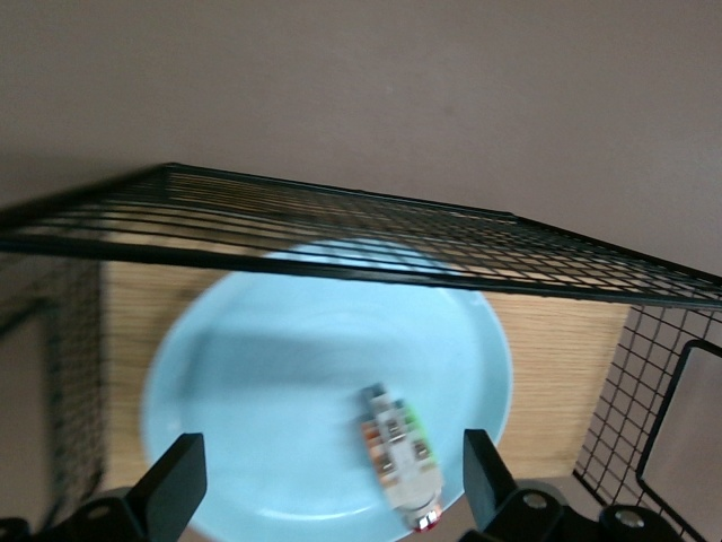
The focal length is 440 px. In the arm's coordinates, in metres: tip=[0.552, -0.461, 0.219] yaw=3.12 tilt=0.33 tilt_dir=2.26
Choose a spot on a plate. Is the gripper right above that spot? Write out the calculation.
Plate: at (266, 361)
Spot straight below the gripper: (315, 352)
Offset right in the picture ≈ -0.025 m
Offset up in the picture ≈ -0.002 m
Picture right, in the arm's axes = (cos(yaw), sin(yaw)) = (cos(3.12), sin(3.12)) = (-1.000, 0.022)
Picture up, in the arm's axes = (-sin(yaw), cos(yaw)) = (-0.022, -1.000)
Move = offset right · picture right + offset up · picture up = -0.025 · (-1.000, 0.022) + (-0.002) · (-0.022, -1.000) = (0.025, 0.001) m
New position = tip + move = (0.552, -0.461) + (0.025, 0.001) = (0.577, -0.460) m
Length of the move = √(0.025² + 0.001²) = 0.025 m
Lined up (within 0.02 m)? 0.025 ≥ 0.02, so no
